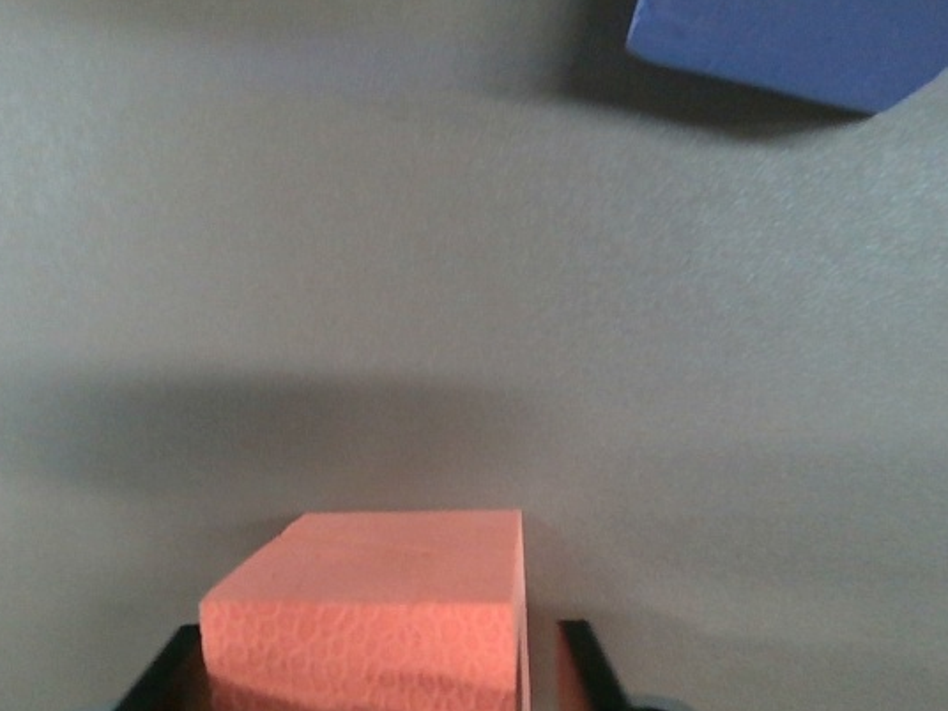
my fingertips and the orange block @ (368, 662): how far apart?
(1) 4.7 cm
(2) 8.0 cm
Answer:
1
